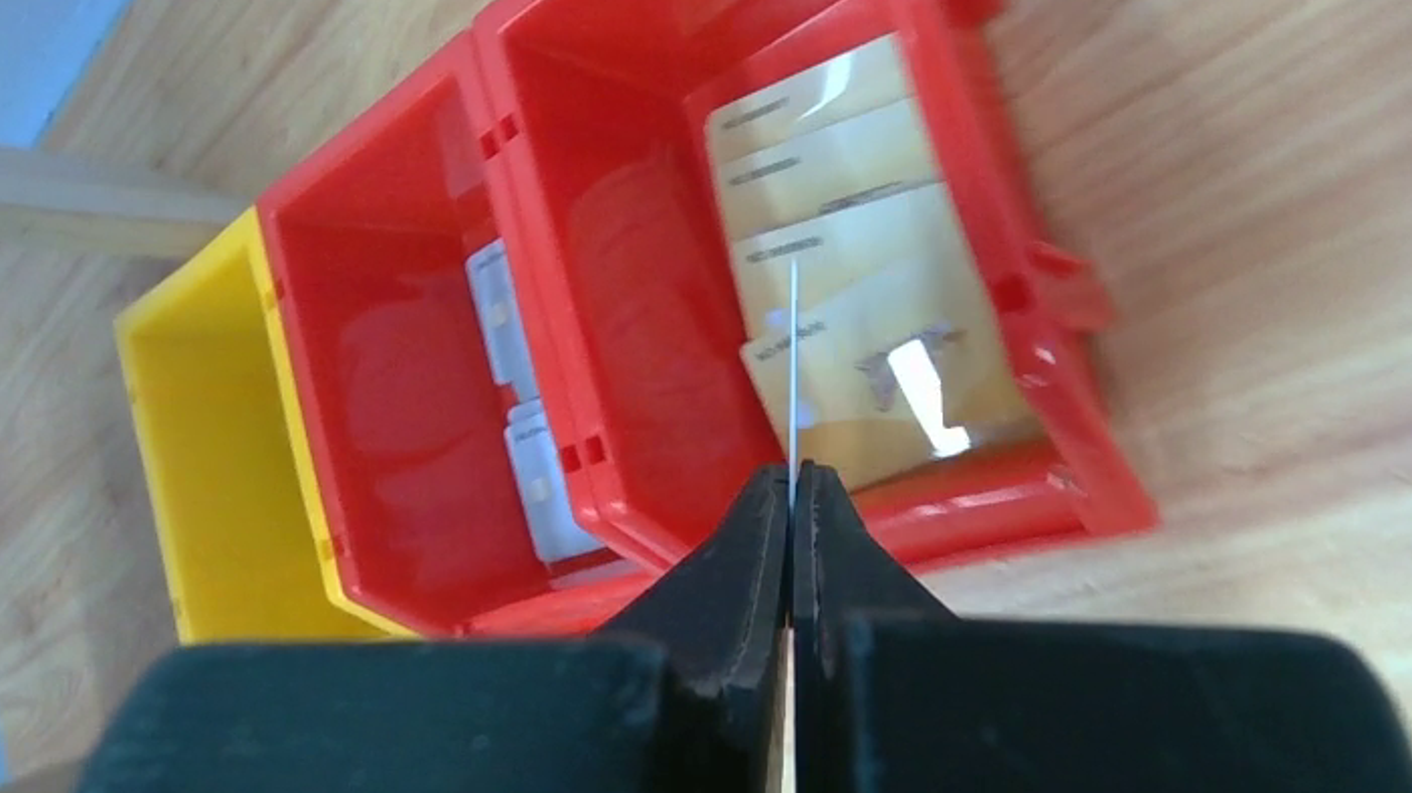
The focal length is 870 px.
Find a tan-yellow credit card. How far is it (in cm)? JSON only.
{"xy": [853, 162], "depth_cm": 25.3}
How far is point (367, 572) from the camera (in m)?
0.28
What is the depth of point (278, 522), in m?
0.38
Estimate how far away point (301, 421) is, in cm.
28.8
